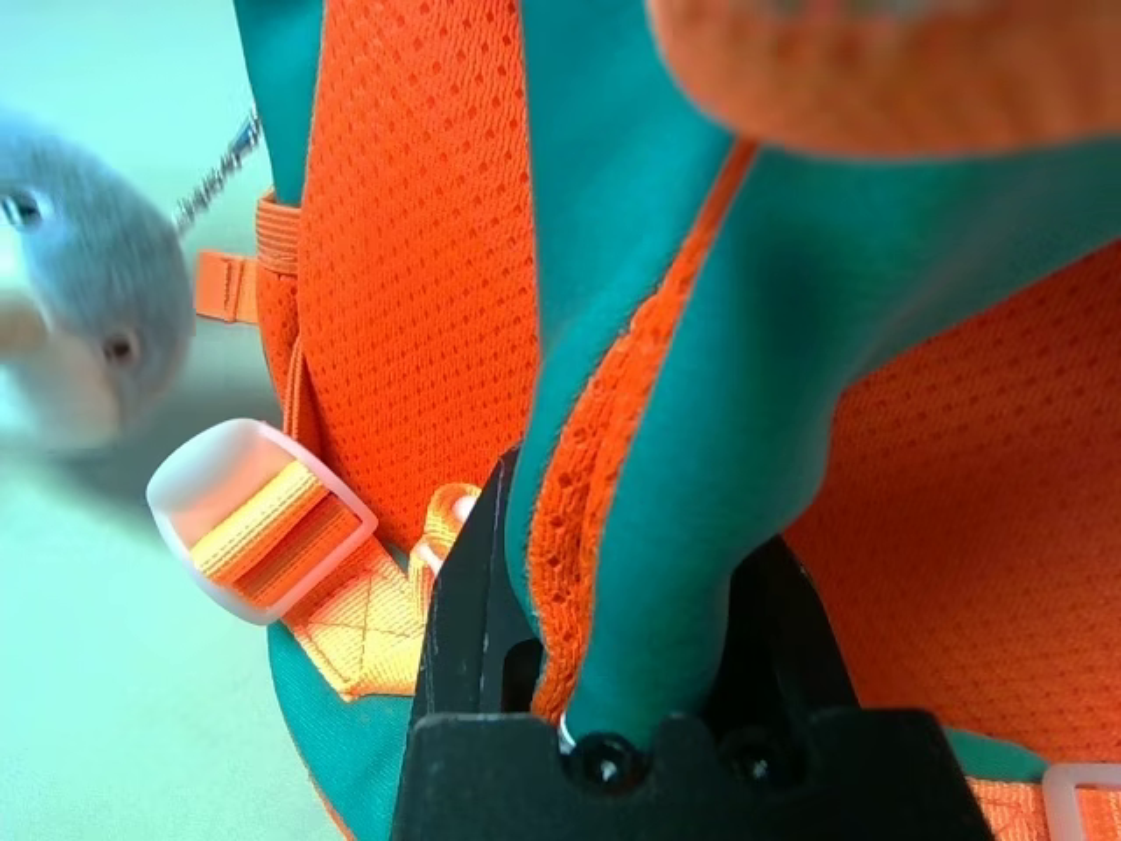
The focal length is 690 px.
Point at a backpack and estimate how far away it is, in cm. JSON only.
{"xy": [733, 342], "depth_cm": 5.6}
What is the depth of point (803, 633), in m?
0.077
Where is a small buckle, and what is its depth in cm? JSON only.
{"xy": [254, 515], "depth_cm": 12.8}
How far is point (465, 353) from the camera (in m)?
0.116
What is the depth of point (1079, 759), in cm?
10.8
